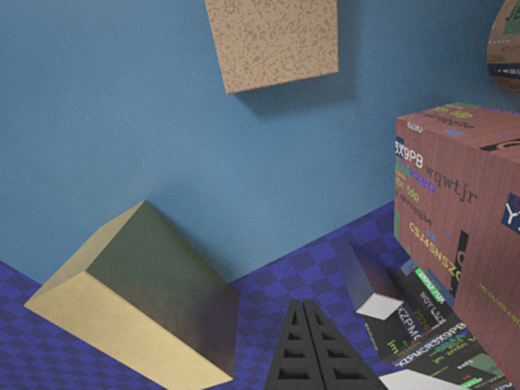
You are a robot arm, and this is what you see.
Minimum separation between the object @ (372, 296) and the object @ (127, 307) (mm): 116 millimetres
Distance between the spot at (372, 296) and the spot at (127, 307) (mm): 177 millimetres
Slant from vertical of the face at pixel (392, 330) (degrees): 0°
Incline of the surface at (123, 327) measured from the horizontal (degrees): 0°
